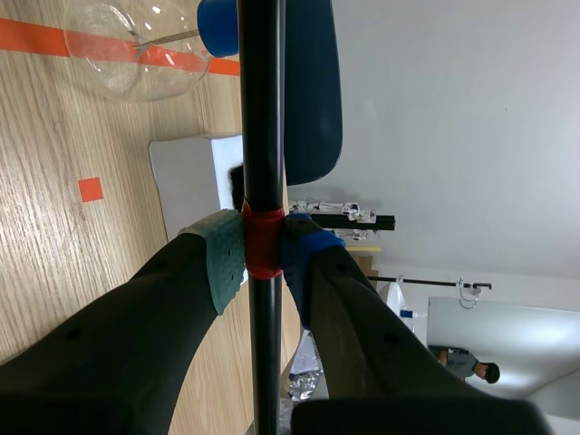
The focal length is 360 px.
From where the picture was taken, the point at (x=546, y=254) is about 2.08 m away.
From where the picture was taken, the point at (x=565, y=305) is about 2.27 m away.
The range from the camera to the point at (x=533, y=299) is 2.32 m.
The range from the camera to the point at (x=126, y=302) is 0.07 m.
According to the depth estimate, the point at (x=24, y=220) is 0.25 m from the camera.
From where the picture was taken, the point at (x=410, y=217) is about 2.19 m away.
